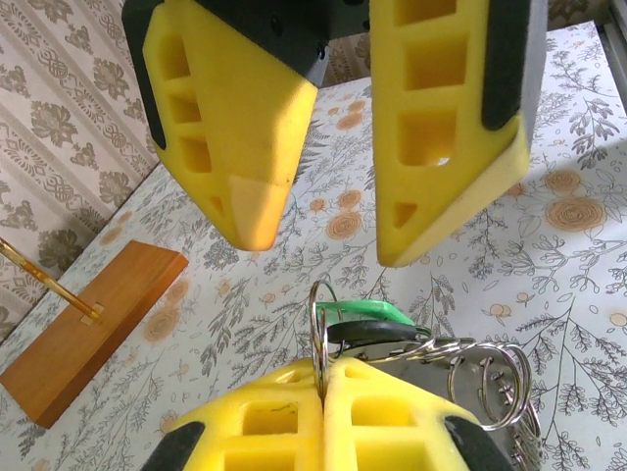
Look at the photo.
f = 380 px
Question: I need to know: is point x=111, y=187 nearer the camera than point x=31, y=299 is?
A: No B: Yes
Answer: A: No

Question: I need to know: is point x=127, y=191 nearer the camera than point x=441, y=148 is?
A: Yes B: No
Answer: B: No

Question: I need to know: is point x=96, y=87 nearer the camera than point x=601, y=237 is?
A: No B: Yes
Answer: A: No

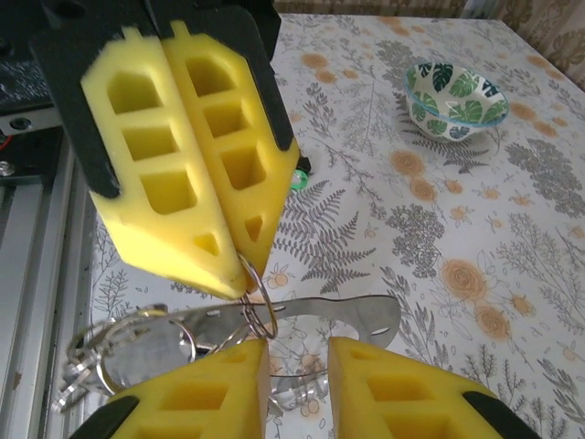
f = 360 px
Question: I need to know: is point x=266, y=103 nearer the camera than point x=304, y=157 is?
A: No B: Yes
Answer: B: Yes

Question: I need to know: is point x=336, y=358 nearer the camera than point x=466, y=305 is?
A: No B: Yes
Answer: B: Yes

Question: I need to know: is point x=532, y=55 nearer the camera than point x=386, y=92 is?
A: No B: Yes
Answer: A: No

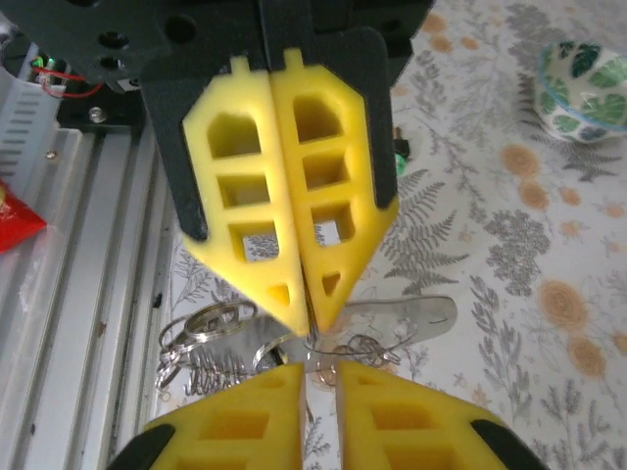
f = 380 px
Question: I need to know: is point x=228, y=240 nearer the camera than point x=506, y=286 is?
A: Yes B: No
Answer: A: Yes

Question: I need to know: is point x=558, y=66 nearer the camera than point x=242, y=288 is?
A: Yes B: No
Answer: B: No

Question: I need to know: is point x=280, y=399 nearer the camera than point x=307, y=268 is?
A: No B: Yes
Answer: B: Yes

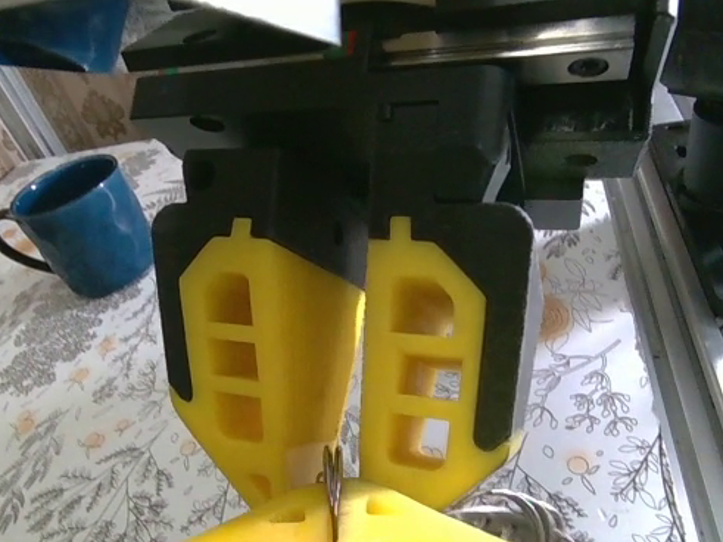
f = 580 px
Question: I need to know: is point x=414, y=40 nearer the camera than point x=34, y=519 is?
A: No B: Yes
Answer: B: Yes

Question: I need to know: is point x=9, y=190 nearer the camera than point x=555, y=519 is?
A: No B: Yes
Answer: A: No

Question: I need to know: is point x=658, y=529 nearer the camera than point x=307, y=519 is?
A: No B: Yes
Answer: A: No

